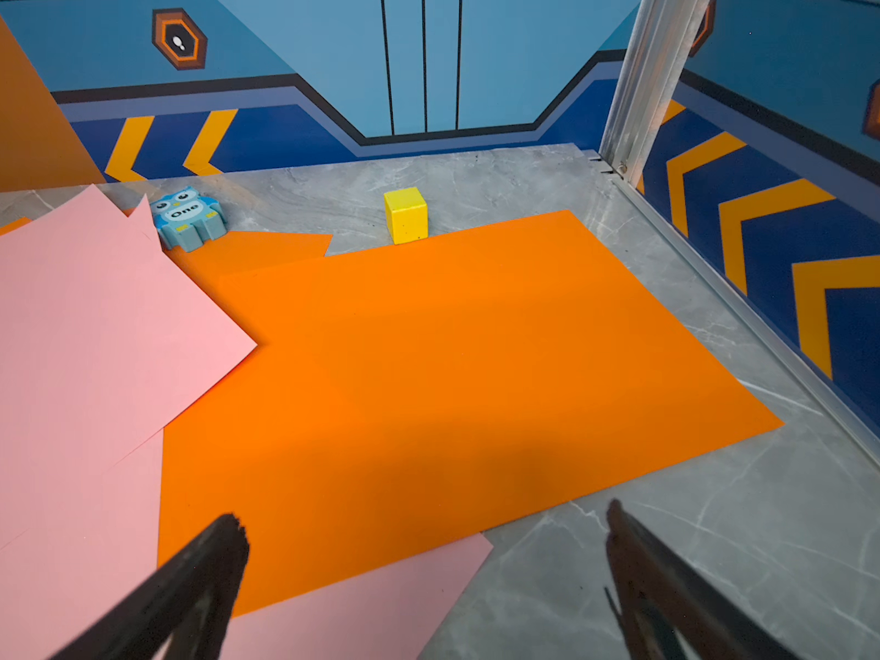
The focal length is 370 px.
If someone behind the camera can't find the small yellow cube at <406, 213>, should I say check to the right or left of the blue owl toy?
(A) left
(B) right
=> (B)
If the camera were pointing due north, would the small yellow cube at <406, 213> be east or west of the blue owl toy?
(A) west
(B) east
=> (B)
